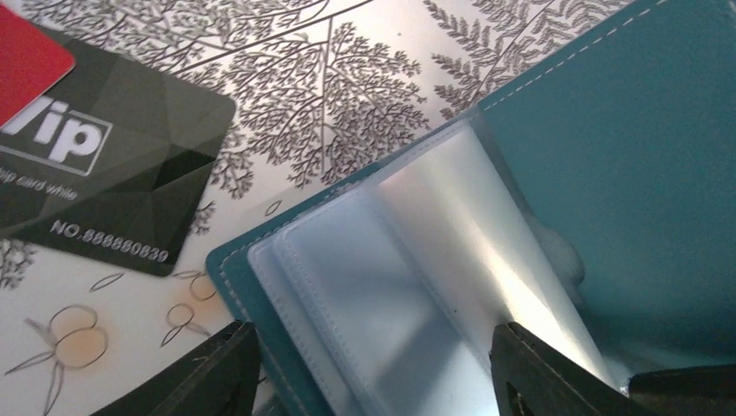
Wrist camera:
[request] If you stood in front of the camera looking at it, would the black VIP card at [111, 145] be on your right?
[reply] yes
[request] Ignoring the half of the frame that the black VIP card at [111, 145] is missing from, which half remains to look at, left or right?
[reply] left
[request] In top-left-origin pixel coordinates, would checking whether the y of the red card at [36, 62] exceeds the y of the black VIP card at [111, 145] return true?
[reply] no
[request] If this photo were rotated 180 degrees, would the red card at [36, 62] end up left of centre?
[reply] no
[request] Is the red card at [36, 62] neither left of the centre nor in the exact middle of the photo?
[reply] no
